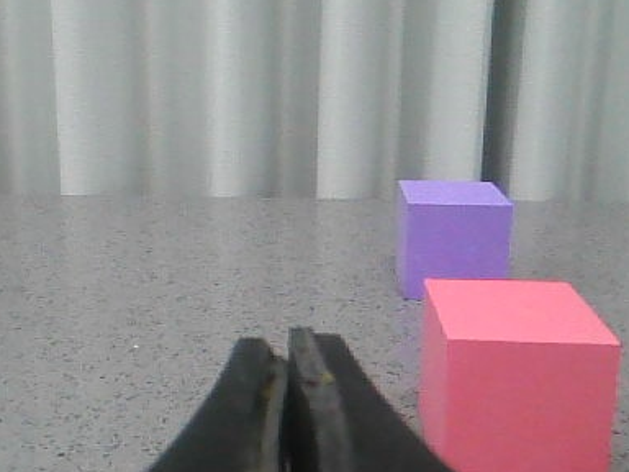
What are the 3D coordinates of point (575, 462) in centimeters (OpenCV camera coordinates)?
(9.3, 8.0, 29.4)

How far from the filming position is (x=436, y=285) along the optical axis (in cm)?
33.1

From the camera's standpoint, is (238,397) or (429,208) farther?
(429,208)

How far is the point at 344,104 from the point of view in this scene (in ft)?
2.27

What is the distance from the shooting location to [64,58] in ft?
2.20

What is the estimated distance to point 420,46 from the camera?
0.69 m

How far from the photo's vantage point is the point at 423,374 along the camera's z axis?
0.34m

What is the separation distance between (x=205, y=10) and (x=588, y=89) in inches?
13.57

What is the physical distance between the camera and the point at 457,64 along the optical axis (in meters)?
0.69

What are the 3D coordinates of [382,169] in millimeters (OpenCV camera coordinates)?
(61, -60, 725)

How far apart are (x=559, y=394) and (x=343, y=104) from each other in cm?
44.2

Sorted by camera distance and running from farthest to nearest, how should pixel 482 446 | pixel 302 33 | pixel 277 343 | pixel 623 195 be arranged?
pixel 623 195, pixel 302 33, pixel 277 343, pixel 482 446

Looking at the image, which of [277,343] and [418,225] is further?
[418,225]

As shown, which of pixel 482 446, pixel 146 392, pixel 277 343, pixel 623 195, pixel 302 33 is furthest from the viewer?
pixel 623 195

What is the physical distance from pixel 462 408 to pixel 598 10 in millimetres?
521

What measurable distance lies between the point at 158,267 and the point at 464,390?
28.6 centimetres

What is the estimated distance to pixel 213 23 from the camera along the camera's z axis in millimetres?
670

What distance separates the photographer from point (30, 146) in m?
0.72

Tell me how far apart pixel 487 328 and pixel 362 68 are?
0.43m

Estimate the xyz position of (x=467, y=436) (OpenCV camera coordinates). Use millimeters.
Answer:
(55, 71, 293)

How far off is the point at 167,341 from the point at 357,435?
0.34 metres

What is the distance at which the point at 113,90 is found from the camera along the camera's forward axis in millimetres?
697

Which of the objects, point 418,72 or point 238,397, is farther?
point 418,72
